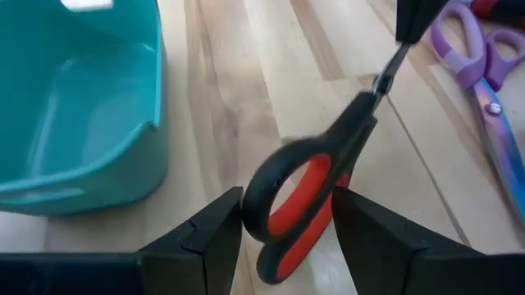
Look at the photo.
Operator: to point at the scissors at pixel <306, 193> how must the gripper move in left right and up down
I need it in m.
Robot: 0.007 m right; 0.002 m up
